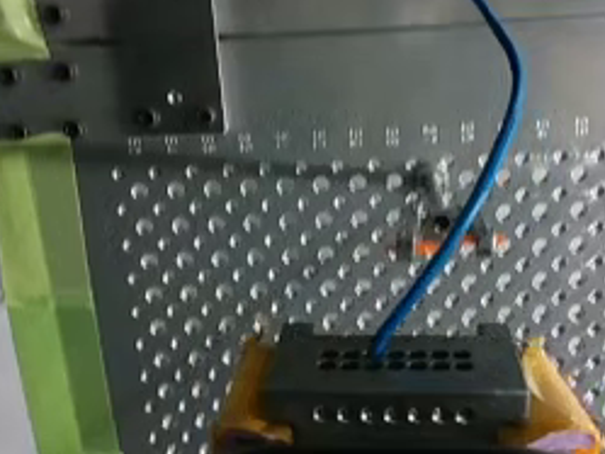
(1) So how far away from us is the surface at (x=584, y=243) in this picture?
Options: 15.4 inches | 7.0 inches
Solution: 15.4 inches
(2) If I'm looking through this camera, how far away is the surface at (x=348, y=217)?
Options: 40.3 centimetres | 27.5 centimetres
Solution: 40.3 centimetres
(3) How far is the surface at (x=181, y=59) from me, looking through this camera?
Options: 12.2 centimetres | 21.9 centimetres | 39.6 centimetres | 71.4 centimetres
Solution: 39.6 centimetres
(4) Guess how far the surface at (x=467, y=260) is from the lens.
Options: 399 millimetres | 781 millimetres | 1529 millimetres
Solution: 399 millimetres
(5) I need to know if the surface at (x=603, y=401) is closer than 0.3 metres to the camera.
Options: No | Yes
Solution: No
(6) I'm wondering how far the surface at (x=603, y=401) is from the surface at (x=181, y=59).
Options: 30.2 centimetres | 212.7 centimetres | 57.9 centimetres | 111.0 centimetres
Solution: 30.2 centimetres
